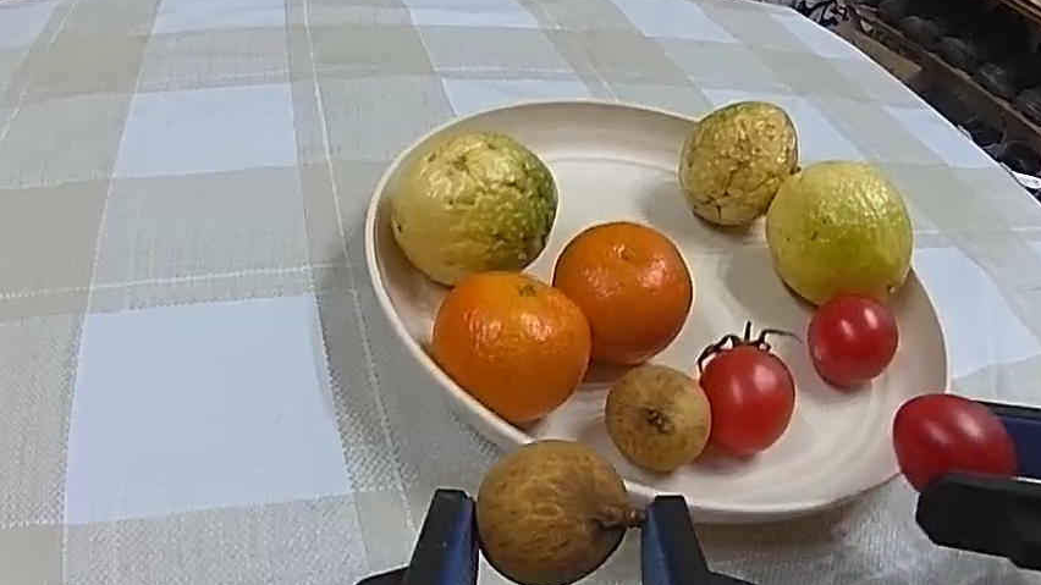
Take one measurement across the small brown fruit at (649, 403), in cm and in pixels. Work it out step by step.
True size ≈ 2.8 cm
Edge pixels: (631, 370), (685, 464)
Size in the image = √((685 − 631)² + (464 − 370)²) = 108 px
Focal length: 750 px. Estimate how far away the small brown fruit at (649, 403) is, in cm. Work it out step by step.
Depth = focal length × true size / size in the image = 750 × 2.8 / 108 = 19.4 cm
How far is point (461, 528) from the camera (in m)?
0.109
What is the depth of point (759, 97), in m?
0.419
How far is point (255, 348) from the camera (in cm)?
20.5
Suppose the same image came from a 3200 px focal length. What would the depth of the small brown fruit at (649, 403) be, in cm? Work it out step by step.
Depth = focal length × true size / size in the image = 3200 × 2.8 / 108 = 83.0 cm
